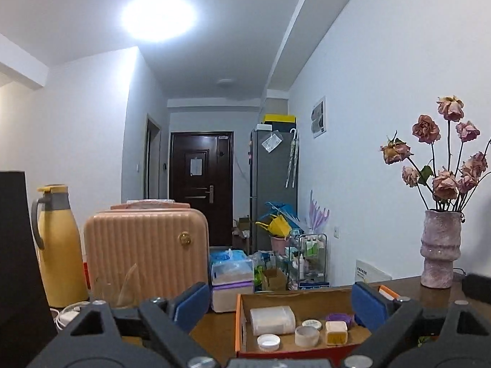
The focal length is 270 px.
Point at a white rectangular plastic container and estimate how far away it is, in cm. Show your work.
Location: (272, 320)
Endpoints: (250, 323), (295, 319)
Size in pixels = √((295 - 250)² + (323 - 319)²) = 45 px
Actual size ≈ 8.6 cm
Distance from the camera = focal length · actual size / size in pixels = 270 · 8.6 / 45 = 51.6 cm
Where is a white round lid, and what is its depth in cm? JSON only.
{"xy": [269, 341], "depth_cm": 44.4}
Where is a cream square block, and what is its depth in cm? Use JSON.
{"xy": [336, 332], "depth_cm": 44.7}
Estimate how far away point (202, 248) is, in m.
0.57
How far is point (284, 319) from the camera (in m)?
0.50
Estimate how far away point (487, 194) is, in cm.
71.4
